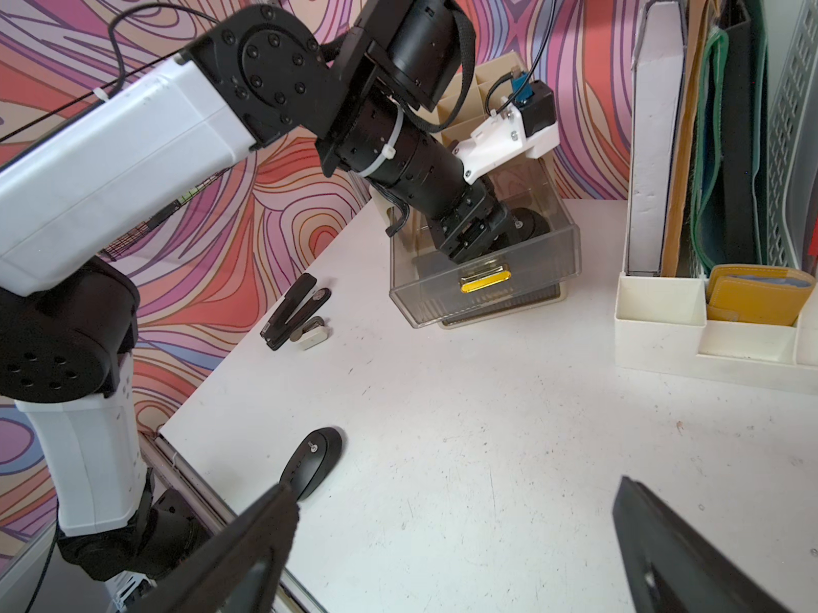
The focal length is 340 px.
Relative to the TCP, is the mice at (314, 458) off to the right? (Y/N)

N

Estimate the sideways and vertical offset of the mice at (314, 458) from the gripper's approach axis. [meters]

Left 0.202 metres, down 0.297 metres

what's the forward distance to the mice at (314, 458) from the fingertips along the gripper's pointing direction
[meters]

Approx. 0.270 metres

